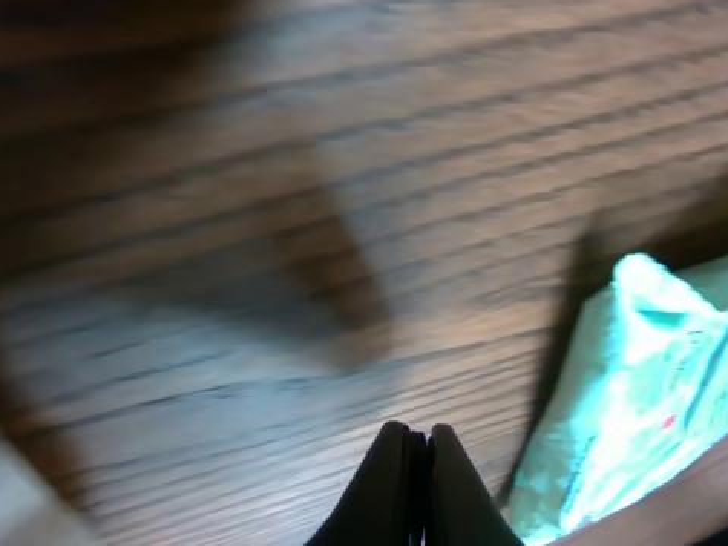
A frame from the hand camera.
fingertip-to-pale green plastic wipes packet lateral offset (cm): right 5.9
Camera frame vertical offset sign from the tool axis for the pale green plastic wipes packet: up
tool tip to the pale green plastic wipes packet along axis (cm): 1.6
